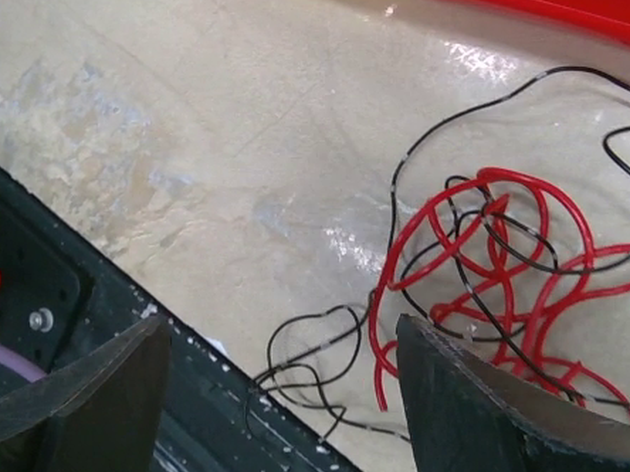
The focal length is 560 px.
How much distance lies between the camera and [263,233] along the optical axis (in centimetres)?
25.4

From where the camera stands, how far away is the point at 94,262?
0.971ft

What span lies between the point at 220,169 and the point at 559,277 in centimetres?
15.3

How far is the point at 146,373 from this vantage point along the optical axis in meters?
0.123

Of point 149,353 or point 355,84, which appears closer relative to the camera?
point 149,353

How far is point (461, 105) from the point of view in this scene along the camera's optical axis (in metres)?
0.218

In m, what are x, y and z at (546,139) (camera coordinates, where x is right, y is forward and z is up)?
(0.083, 0.205, 0.034)

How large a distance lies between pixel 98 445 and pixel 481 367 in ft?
0.230

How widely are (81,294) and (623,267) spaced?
251 mm

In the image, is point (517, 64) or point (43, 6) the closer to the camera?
point (517, 64)

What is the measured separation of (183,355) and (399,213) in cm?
12.7

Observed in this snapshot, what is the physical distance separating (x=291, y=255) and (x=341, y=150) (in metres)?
0.050

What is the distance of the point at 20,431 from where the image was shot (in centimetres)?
7.0

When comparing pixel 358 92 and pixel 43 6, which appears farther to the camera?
pixel 43 6

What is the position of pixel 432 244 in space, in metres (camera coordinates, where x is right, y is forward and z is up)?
(0.045, 0.220, -0.003)

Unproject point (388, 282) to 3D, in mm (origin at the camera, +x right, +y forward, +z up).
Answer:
(27, 208, -17)

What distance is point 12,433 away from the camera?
0.069 m

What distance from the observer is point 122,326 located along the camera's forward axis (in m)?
0.287

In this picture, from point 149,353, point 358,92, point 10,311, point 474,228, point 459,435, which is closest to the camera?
point 459,435

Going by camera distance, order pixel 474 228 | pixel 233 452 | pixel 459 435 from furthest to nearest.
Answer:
pixel 233 452, pixel 474 228, pixel 459 435

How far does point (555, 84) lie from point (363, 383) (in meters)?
0.136

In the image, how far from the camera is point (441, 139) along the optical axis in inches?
8.69

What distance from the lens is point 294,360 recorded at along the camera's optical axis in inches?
9.75
